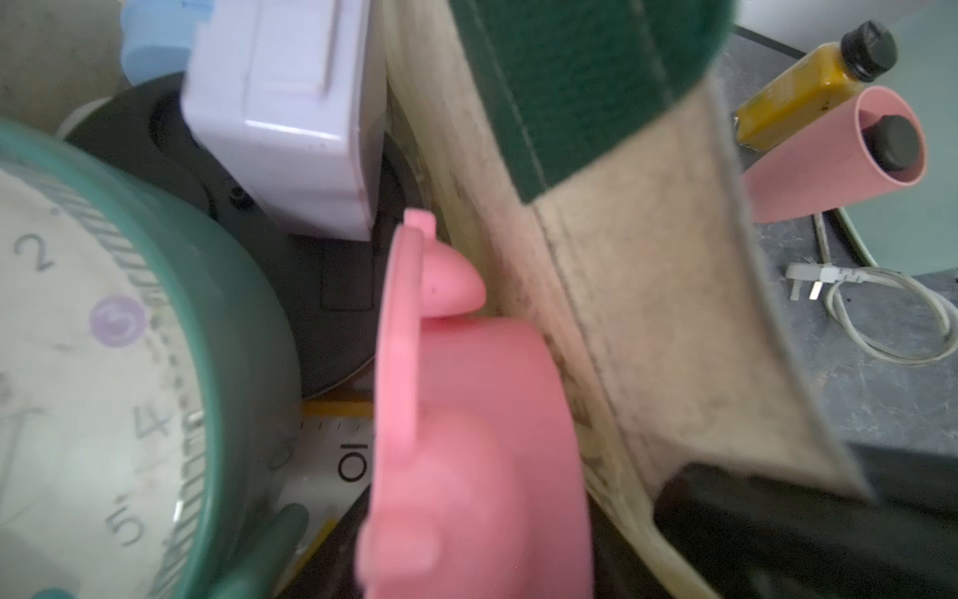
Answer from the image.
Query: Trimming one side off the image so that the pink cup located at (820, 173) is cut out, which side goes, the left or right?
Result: right
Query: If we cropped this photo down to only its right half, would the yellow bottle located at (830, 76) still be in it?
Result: yes
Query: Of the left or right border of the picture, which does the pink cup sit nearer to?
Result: right
